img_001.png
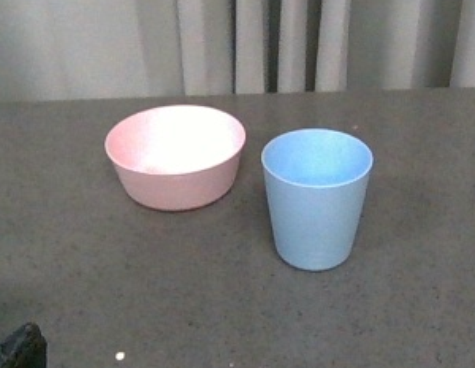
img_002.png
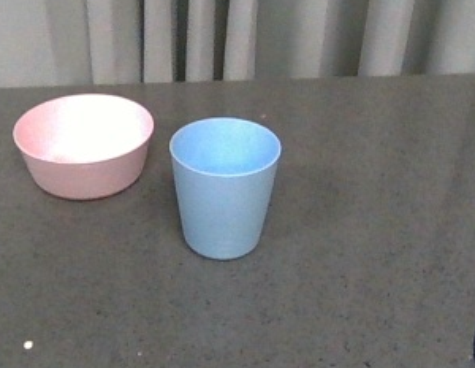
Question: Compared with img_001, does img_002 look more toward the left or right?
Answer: right

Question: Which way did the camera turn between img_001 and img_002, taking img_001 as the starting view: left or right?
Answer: right

